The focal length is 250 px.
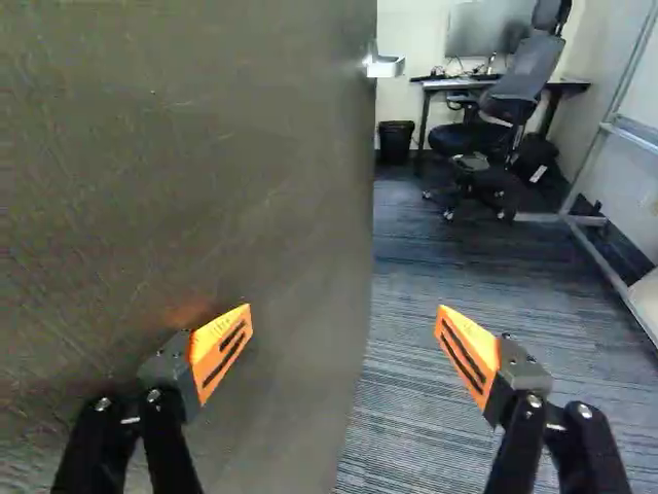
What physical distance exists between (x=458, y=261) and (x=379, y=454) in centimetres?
107.9

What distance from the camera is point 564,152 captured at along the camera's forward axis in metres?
2.07

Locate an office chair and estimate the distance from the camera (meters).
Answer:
[514, 98], 1.262 meters

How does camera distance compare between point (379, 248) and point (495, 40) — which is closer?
point (379, 248)

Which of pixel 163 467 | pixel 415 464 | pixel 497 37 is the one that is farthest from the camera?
pixel 497 37

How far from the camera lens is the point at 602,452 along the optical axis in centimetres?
8.2

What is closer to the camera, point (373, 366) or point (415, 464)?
point (415, 464)

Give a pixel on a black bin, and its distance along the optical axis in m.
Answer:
(396, 140), 2.588 m

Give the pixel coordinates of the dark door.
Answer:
(207, 135)

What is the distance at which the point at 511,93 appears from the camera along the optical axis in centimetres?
150.2

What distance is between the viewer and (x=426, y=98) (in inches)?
94.16

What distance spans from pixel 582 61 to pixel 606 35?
26.4 centimetres

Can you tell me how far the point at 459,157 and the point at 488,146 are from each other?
18.4 centimetres

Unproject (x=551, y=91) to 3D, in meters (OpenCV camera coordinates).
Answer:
(1.926, -1.499, 2.145)

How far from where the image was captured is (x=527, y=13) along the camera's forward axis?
184.7cm

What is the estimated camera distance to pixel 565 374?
36.88 inches

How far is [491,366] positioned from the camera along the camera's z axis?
11.8 centimetres

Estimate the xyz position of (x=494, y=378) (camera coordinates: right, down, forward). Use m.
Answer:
(0.074, 0.057, 0.115)

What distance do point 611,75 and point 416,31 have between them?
1538 mm

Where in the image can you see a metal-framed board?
(618, 132)

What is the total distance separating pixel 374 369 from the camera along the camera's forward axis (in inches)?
39.78
